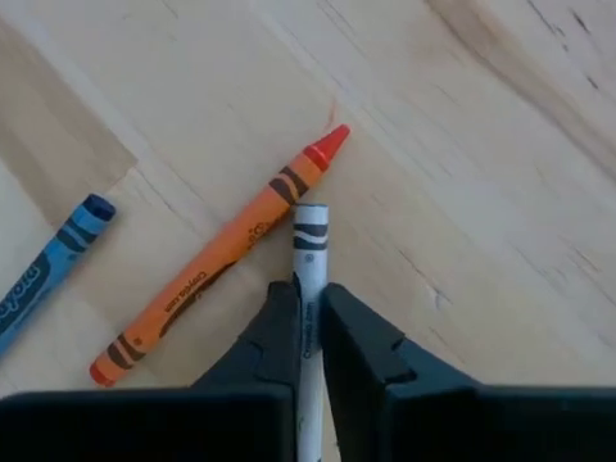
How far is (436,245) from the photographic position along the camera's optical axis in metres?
0.111

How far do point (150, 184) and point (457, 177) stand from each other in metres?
0.081

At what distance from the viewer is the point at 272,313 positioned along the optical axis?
0.280 ft

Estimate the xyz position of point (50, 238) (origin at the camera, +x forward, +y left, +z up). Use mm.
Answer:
(110, 71, -2)

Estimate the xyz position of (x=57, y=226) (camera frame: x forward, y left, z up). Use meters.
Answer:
(0.110, 0.069, 0.001)

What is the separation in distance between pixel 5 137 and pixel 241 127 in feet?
0.217

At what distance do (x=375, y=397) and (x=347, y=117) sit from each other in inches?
2.84

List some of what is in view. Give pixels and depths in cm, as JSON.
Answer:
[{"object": "orange crayon", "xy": [221, 258], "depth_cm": 10.6}]

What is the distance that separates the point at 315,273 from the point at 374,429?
0.044 metres

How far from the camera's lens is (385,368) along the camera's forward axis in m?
0.065

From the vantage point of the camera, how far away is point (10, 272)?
0.110 m

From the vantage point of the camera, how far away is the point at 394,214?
0.364 feet

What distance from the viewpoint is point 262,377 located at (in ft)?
0.199

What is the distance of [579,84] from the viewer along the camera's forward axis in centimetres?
11.1

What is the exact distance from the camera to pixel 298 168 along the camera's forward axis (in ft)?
0.346
